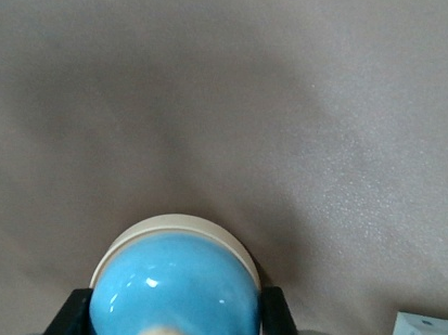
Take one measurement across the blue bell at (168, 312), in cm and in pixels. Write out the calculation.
True size ≈ 5.4 cm
Edge pixels: (90, 312), (258, 312)
Size in the image = 258 − 90 = 168 px
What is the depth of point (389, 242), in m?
0.154
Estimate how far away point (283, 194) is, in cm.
15.5
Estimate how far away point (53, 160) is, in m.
0.159
